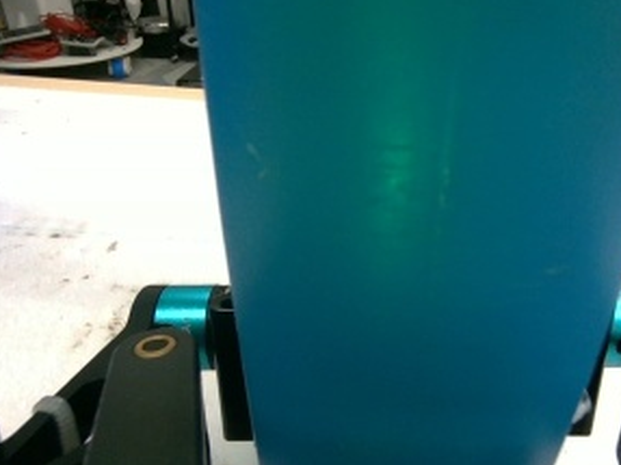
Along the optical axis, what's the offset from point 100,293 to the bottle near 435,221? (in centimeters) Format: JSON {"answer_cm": -16.2}
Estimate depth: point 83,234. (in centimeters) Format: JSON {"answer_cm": 24.5}
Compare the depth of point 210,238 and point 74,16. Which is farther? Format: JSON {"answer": "point 74,16"}
